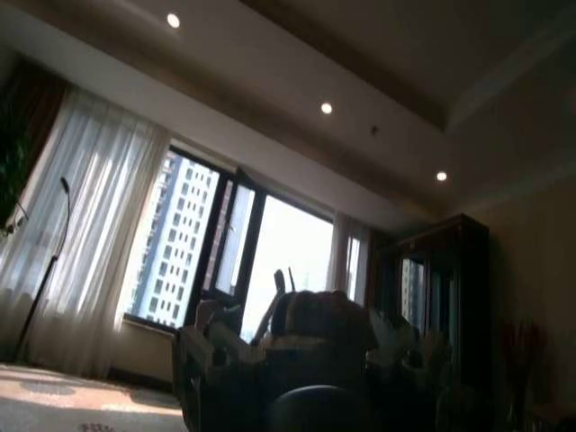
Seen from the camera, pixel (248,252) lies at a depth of 4.06 m.
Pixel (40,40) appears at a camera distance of 2.86 m.
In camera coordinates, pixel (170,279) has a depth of 3.63 m.
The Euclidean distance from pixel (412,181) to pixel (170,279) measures 3.11 m.
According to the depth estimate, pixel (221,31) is 2.53 m from the camera.
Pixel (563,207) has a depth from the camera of 2.56 m.
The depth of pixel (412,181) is 3.53 m.
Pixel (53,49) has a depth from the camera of 2.93 m.
